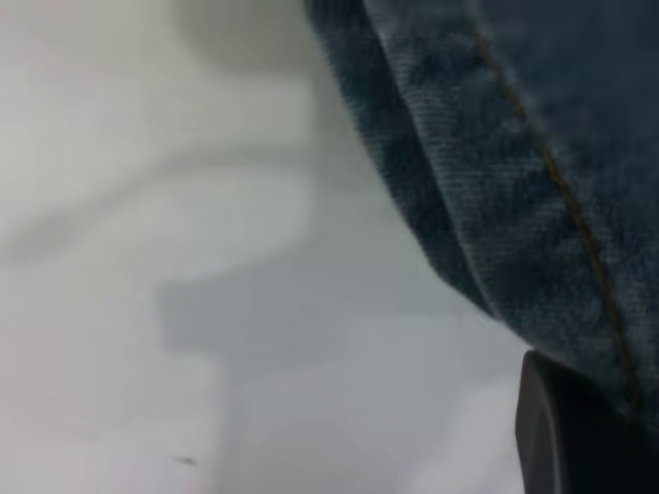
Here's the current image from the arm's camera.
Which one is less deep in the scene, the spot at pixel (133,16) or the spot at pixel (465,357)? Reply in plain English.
The spot at pixel (133,16) is in front.
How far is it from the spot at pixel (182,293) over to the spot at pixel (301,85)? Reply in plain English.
Somewhere around 53 mm.
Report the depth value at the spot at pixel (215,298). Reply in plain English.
Its depth is about 143 mm.
